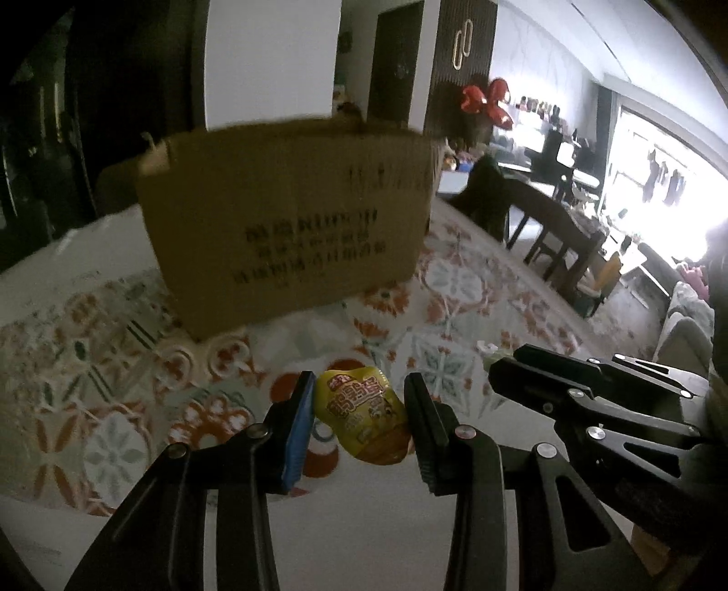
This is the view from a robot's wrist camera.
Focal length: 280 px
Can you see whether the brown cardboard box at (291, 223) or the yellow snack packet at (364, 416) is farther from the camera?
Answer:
The brown cardboard box
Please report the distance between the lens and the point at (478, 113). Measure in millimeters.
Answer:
Around 1916 millimeters
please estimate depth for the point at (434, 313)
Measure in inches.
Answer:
Around 10.3 inches
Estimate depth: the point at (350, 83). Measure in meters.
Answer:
Around 2.810 meters
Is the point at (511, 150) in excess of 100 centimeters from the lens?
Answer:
Yes
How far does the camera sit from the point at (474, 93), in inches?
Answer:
Around 69.2 inches
